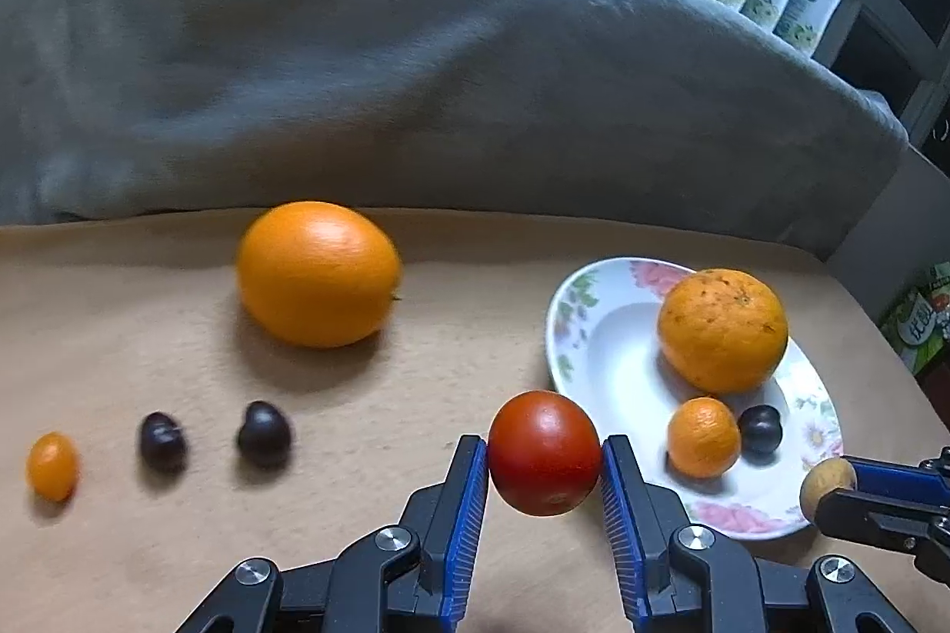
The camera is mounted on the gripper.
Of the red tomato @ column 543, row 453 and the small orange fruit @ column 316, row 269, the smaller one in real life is the red tomato.
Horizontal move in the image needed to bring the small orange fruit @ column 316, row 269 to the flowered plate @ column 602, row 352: right.
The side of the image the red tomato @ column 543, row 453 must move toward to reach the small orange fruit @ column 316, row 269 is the left.
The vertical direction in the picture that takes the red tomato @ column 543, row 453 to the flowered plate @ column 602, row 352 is up.
